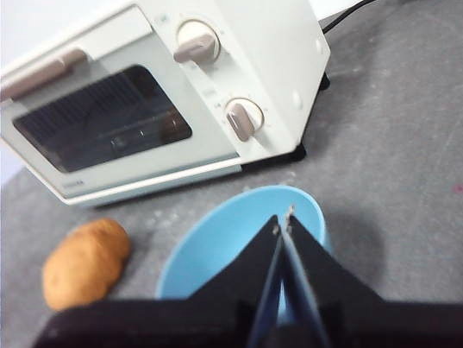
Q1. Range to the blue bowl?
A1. 303mm or so.

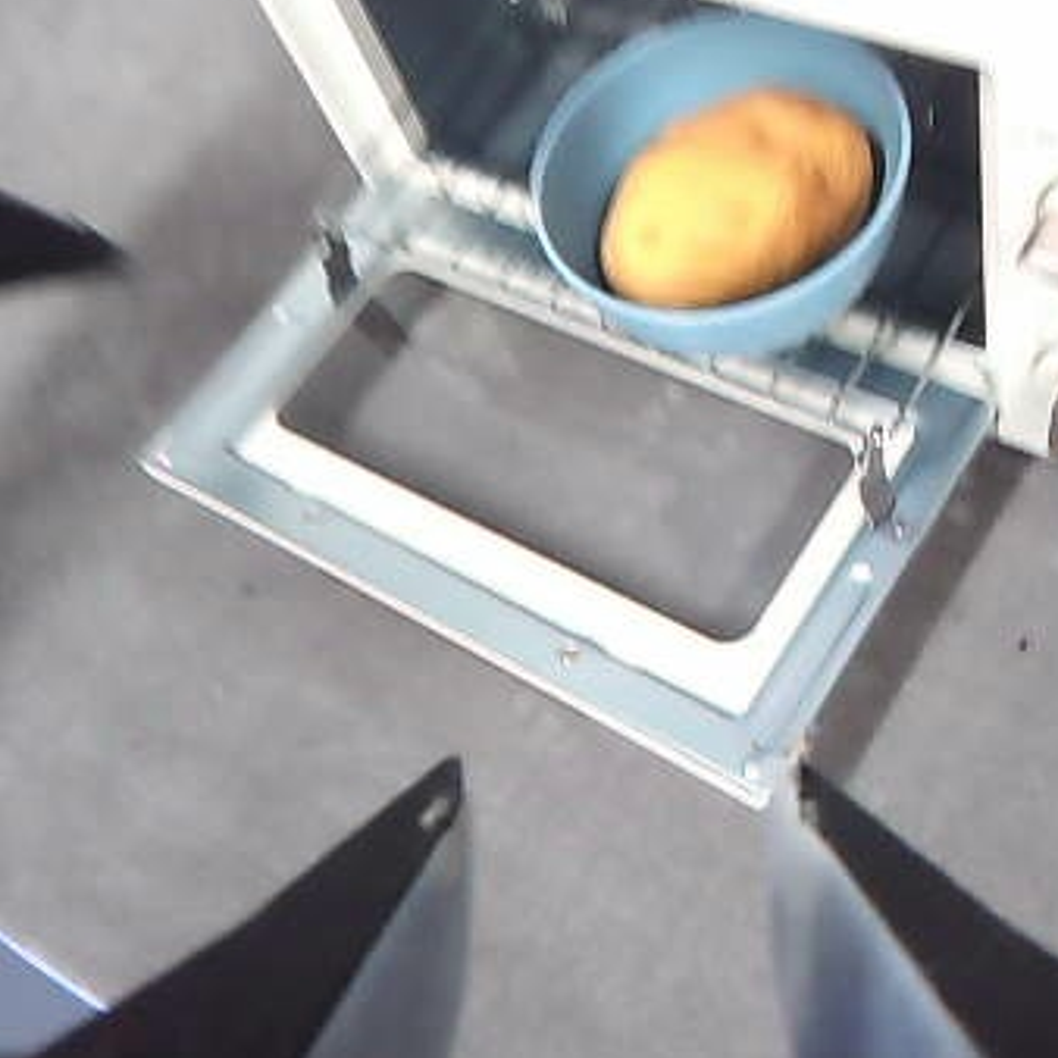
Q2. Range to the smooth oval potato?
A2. 435mm or so.

